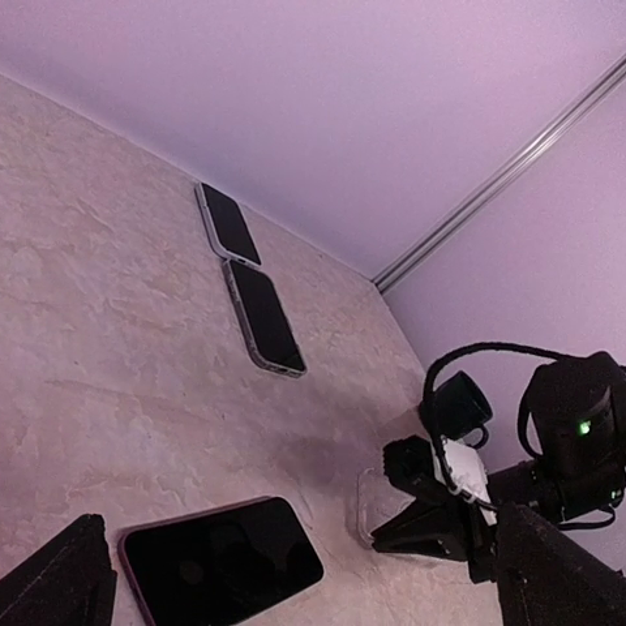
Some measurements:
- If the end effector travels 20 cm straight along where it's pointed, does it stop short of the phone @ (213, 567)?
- no
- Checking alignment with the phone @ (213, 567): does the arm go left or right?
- left
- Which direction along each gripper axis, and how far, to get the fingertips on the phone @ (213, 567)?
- 5.1 cm to the left / 15.6 cm down / 9.0 cm forward
